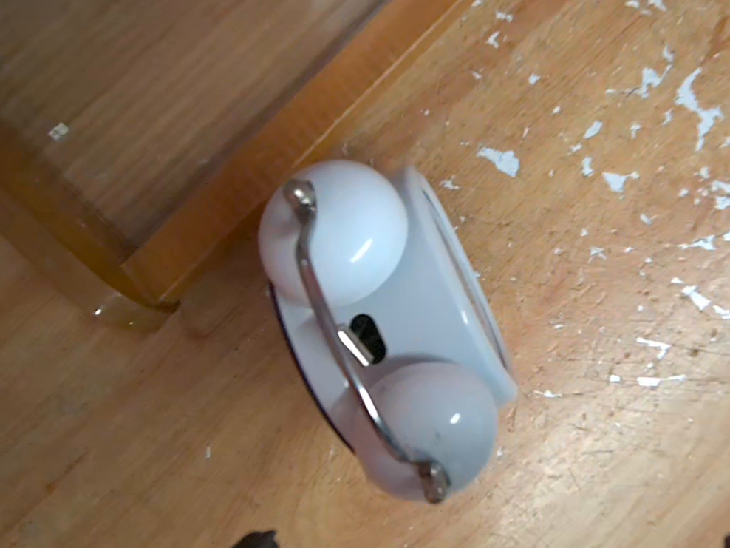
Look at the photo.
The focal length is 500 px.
From the look of it, the spot at (548, 25) is 21 cm from the camera.
The spot at (260, 384) appears at a camera distance of 22 cm.
Measured from the camera, the spot at (464, 97) is 21 cm away.
The distance between the lens and the spot at (559, 234) is 21 cm.
The spot at (439, 8) lies at roughly 19 cm from the camera.
